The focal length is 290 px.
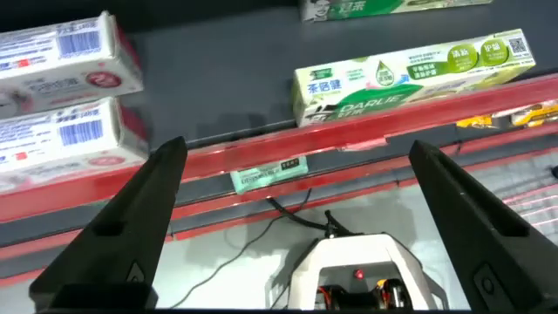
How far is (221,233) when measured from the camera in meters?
1.132

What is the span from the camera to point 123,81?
270mm

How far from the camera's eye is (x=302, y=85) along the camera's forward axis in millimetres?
249

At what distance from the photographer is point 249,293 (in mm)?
1122

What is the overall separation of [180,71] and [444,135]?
2.263 ft

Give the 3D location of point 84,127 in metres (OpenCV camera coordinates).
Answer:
(-0.149, -0.027, 0.215)

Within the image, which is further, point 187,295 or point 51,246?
point 187,295

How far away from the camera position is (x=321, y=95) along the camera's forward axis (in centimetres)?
24.8

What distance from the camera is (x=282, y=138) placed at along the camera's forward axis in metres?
0.290

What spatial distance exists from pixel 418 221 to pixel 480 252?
125.6 centimetres

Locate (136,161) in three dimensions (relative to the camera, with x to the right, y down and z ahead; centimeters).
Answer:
(-13.5, -0.1, 26.6)

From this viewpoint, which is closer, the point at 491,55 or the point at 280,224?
the point at 491,55

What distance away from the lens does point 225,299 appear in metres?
1.114

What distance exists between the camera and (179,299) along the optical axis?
1102 millimetres

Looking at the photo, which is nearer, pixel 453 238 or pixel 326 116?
pixel 453 238

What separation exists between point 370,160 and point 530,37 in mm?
421

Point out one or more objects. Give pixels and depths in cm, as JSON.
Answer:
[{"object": "white-and-pink boxes", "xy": [60, 57], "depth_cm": 23.0}]

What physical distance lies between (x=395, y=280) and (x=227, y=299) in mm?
632
